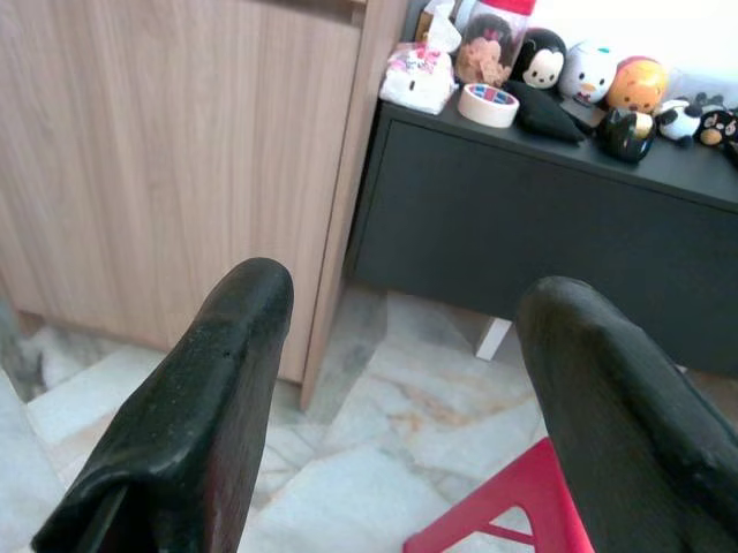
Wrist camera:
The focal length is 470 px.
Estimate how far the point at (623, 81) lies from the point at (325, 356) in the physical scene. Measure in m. 0.824
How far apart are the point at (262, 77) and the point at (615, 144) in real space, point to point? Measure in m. 0.552
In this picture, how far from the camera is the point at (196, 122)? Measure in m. 0.558
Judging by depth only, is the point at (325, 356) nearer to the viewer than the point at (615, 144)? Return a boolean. false
